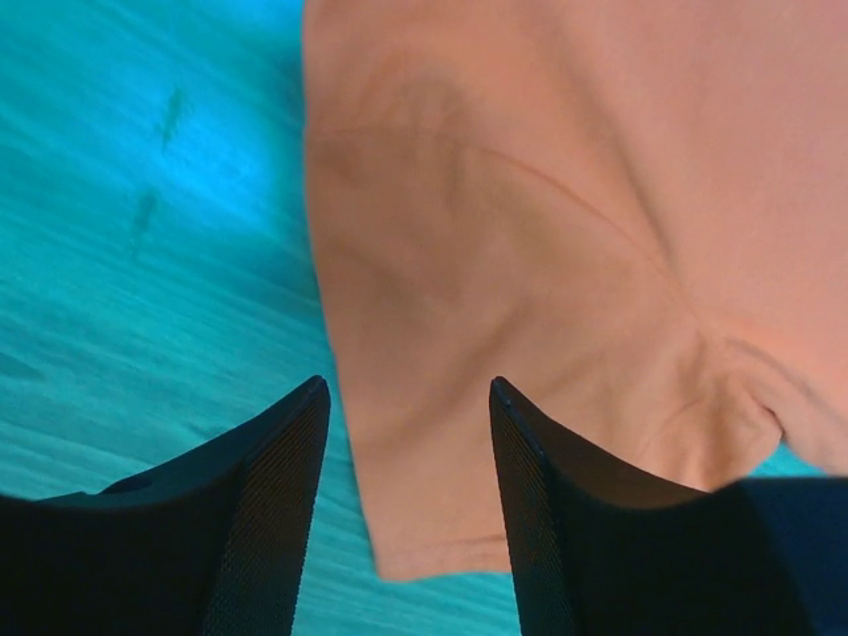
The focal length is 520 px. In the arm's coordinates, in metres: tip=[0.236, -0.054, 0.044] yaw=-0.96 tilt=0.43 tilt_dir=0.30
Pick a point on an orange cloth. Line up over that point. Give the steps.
Orange cloth: pixel (581, 199)
Spot straight below the gripper: (395, 334)
Gap right in the picture ≈ 0.060 m
Gap up in the picture ≈ 0.046 m
Picture right, in the arm's axes = (cos(yaw), sin(yaw)) = (cos(-0.96), sin(-0.96)) = (0.574, -0.819)
Picture up, in the arm's axes = (-sin(yaw), cos(yaw)) = (0.819, 0.574)
Move = gap right × picture right + gap up × picture up = 0.060 × (0.574, -0.819) + 0.046 × (0.819, 0.574) = (0.072, -0.023) m
New position = tip + move = (0.236, -0.054) + (0.072, -0.023) = (0.308, -0.077) m
Distance to move = √(0.072² + (-0.023)²) = 0.076 m
Lined up already (within 0.02 m)? 0.076 ≥ 0.02, so no
